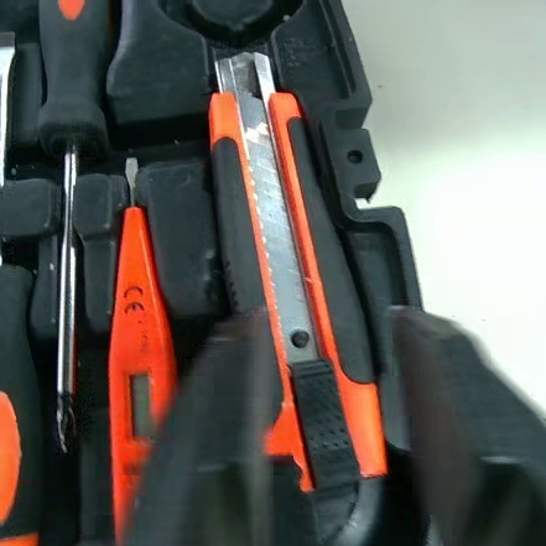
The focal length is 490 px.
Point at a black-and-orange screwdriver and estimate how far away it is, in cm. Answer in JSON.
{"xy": [140, 346], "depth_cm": 13.4}
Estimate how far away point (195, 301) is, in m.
0.142
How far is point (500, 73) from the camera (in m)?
0.197
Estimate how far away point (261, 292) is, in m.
0.135
